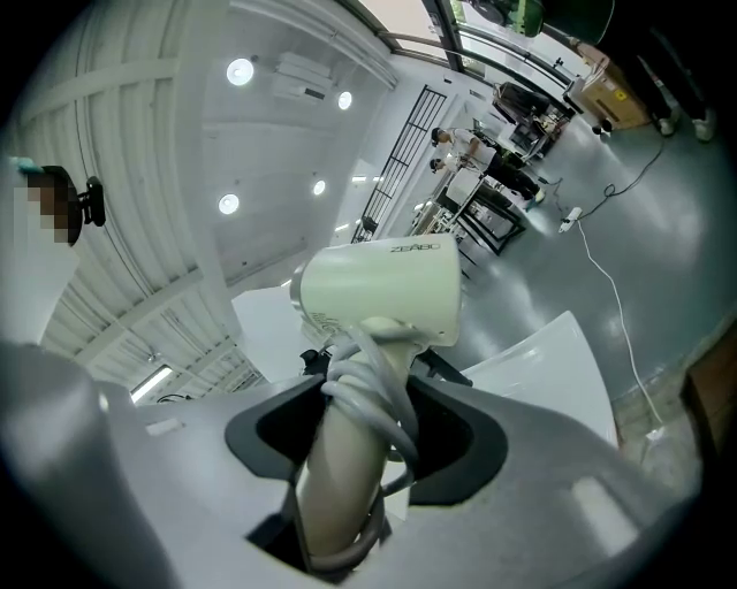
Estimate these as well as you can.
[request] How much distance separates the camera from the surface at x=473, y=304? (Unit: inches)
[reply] 66.3in
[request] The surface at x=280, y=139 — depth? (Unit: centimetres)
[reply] 366.2cm
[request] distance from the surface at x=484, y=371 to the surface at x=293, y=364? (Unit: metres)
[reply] 3.420m
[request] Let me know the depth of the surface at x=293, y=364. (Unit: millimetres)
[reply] 3074mm
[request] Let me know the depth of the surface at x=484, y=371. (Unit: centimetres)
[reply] 36.3cm
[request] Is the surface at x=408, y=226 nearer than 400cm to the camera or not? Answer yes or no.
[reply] no
